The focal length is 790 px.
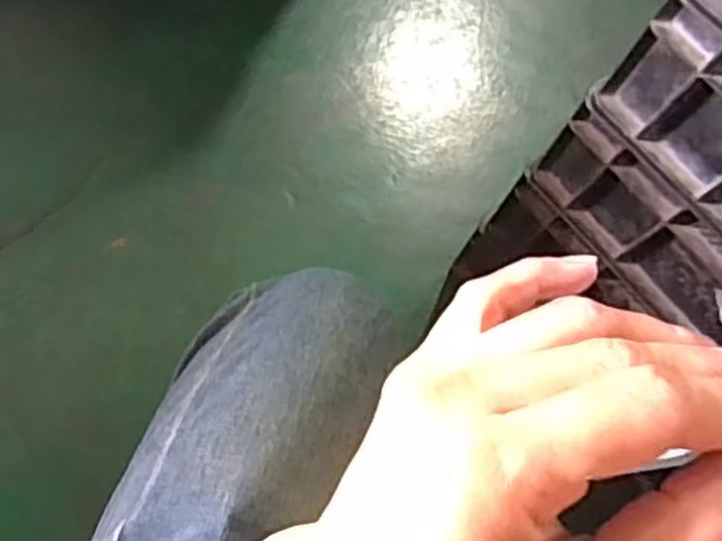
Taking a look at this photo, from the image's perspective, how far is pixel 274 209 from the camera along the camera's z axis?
0.84 metres

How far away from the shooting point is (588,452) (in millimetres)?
173

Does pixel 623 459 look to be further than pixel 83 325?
No

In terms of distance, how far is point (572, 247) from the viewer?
66.2 centimetres

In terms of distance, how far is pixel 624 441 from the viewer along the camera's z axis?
6.86 inches

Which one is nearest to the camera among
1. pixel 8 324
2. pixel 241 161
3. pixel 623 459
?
pixel 623 459

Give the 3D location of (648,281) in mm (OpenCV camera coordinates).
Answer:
(199, 6, 618)

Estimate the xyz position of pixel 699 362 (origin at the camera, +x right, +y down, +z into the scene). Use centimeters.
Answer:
(7.4, 2.0, 19.8)

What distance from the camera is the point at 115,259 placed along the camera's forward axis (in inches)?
31.13

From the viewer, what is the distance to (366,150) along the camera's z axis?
0.89 meters

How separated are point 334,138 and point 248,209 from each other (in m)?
0.13

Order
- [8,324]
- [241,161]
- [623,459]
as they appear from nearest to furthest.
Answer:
[623,459], [8,324], [241,161]

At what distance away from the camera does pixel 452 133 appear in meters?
0.90

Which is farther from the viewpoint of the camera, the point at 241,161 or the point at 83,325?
the point at 241,161

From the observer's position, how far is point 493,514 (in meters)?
0.17

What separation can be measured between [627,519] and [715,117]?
0.35 meters

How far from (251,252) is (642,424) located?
0.67 m

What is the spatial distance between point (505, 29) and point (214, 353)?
1.966 ft

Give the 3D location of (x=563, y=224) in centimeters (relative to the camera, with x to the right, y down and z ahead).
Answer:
(15.1, -3.8, 65.4)

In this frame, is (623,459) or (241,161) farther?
(241,161)

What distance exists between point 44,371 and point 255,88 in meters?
0.39

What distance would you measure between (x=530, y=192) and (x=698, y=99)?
18.6 centimetres

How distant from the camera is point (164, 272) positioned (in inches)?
31.25
